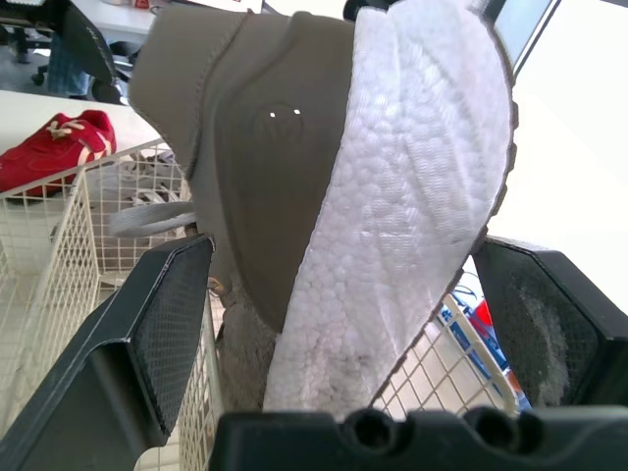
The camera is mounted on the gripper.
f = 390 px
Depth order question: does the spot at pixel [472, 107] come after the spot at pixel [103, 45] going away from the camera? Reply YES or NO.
NO
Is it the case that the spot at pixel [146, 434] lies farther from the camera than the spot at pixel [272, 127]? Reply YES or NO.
NO
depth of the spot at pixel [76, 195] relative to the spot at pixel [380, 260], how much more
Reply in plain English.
The offset in depth of the spot at pixel [76, 195] relative to the spot at pixel [380, 260] is 19.3 centimetres.
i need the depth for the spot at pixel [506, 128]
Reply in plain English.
The camera is separated from the spot at pixel [506, 128] by 8.0 centimetres.
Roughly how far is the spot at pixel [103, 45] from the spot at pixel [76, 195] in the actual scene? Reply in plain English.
The segment joining the spot at pixel [103, 45] and the spot at pixel [76, 195] has a length of 10.7 centimetres.
